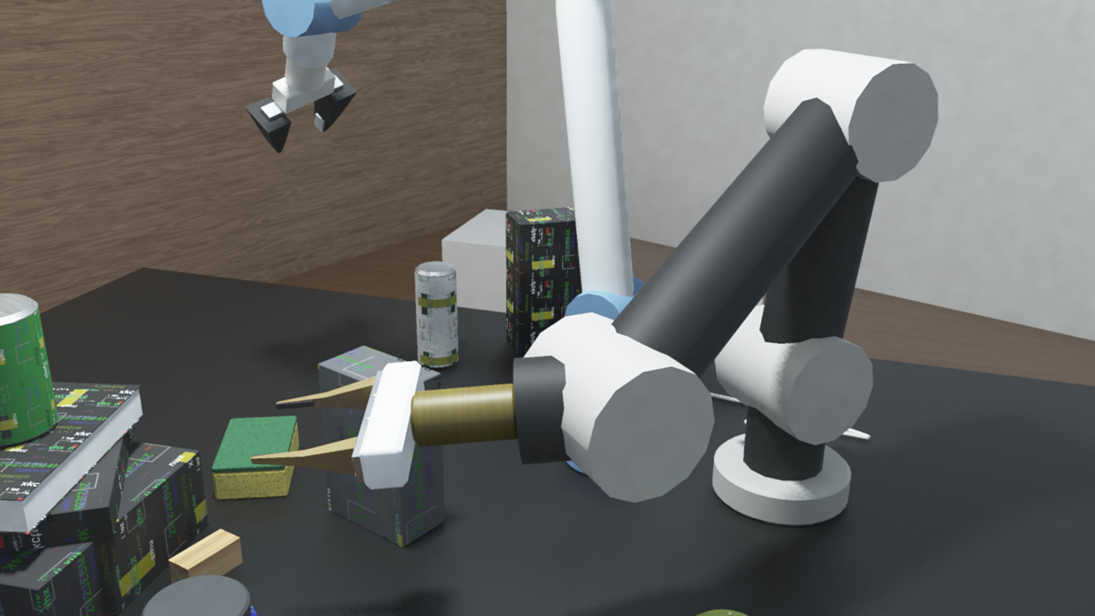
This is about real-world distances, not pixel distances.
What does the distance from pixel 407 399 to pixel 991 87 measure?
3200mm

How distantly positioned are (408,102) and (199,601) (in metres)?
3.699

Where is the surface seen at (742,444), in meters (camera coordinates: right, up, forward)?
(0.205, -0.144, 1.042)

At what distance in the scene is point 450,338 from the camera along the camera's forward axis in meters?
1.284

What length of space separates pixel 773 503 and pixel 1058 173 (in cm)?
287.0

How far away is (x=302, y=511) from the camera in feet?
3.199

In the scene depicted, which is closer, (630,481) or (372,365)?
(630,481)

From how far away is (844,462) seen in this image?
1.009 metres

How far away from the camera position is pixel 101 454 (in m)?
0.848

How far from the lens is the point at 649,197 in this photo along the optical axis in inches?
171.53

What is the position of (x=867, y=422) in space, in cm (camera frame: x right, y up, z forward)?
(37.7, -13.5, 116.9)

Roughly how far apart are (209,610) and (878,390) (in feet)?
2.869

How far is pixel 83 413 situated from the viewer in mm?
861

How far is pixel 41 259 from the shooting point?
10.215 feet

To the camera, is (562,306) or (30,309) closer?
(30,309)

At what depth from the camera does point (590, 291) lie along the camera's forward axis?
3.258 feet

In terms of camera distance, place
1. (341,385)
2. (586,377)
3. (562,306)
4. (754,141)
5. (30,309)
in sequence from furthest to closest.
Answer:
(754,141) → (562,306) → (341,385) → (30,309) → (586,377)
